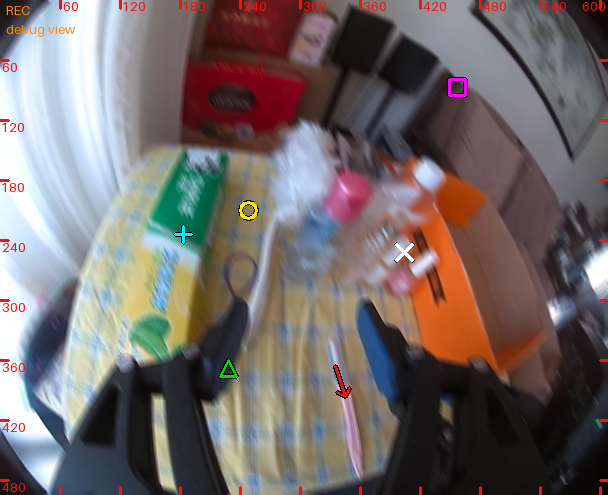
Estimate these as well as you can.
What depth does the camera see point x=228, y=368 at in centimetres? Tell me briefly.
The depth at point x=228, y=368 is 7.8 cm.
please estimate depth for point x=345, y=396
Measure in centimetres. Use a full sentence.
As far as I can tell, point x=345, y=396 is 17.9 cm from the camera.
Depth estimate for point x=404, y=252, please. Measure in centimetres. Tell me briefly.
The distance between the lens and point x=404, y=252 is 21.4 cm.
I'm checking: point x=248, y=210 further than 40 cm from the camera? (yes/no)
No.
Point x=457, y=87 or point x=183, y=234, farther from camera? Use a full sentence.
Of the pair point x=457, y=87 and point x=183, y=234, the one farther out is point x=457, y=87.
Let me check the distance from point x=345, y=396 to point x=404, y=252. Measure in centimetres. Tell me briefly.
The Euclidean distance from point x=345, y=396 to point x=404, y=252 measures 14.6 cm.
